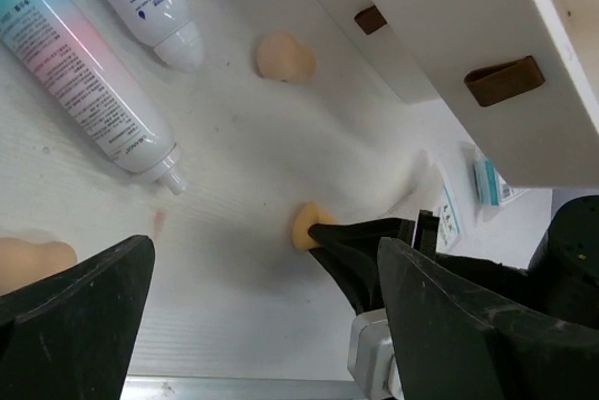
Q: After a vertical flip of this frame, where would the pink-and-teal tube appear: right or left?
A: Left
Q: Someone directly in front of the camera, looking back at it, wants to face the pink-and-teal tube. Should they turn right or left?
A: Right
